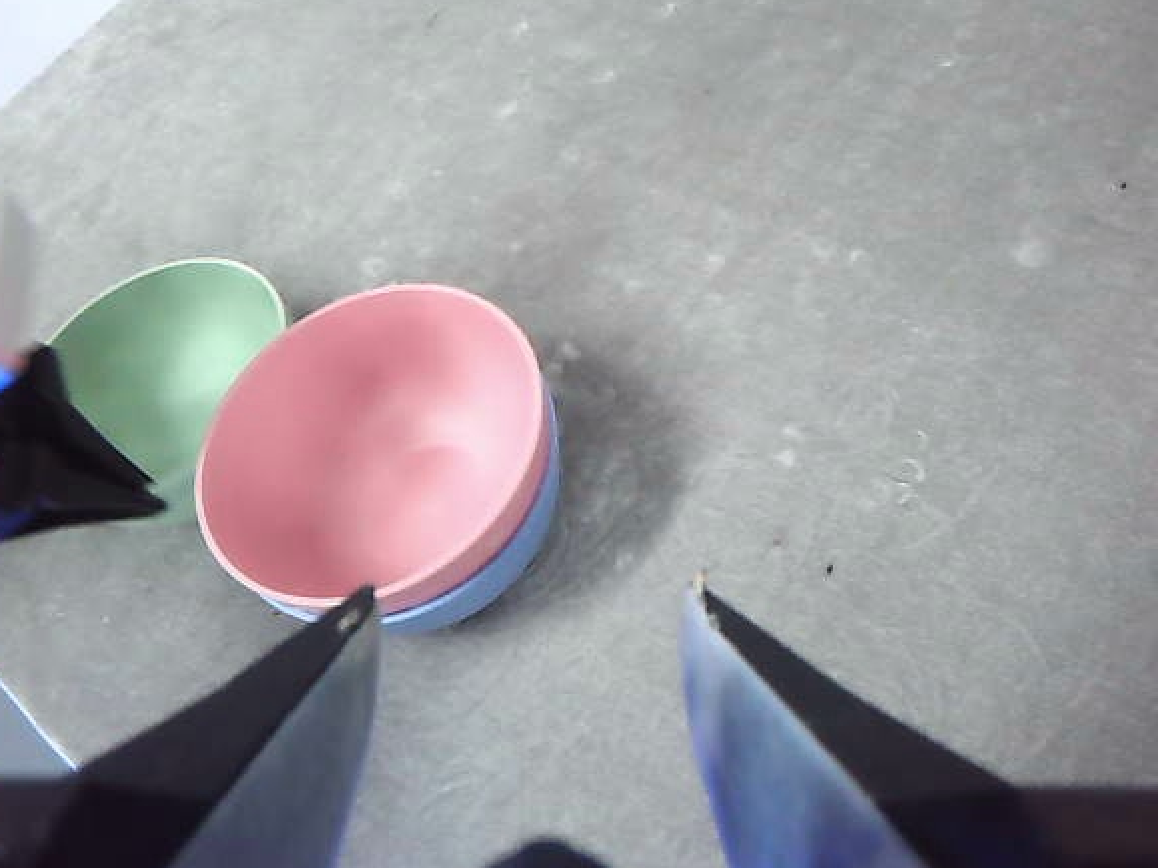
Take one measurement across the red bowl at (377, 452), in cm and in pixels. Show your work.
True size ≈ 14.5 cm
Opposite edges: (205, 449), (547, 449)
Size in the image = 547 - 205 = 342 px
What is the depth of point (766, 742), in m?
0.10
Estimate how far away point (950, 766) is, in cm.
8.4
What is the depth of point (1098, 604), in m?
0.34
